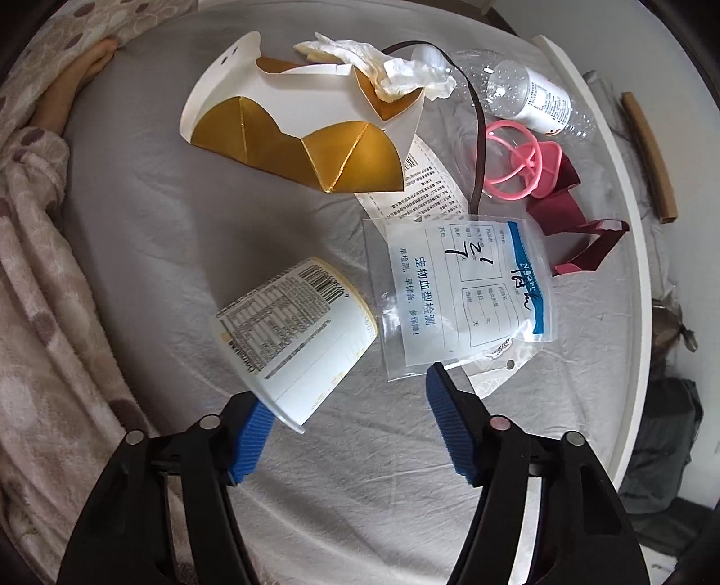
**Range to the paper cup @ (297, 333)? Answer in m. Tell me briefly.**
It's about 0.100m away.

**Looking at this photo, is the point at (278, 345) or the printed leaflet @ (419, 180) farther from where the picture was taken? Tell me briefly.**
That would be the printed leaflet @ (419, 180).

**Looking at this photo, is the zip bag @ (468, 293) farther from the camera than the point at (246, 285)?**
yes

